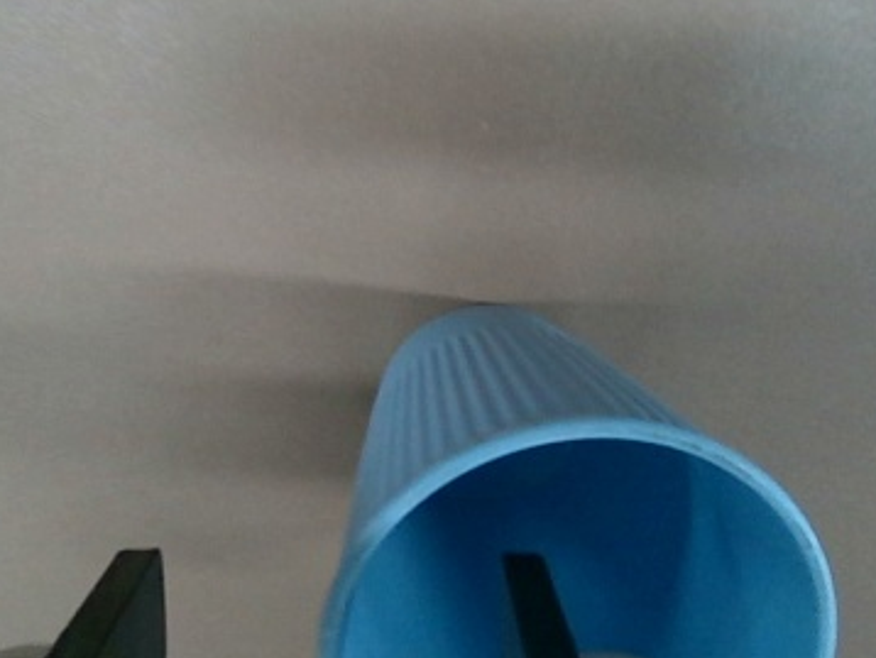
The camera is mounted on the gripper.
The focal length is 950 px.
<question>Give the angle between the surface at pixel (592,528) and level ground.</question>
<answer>78°</answer>
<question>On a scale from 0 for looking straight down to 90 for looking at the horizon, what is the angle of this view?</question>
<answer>18°</answer>
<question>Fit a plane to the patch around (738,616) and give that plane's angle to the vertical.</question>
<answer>2°</answer>
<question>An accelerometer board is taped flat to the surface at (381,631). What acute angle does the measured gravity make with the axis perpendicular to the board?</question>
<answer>85°</answer>
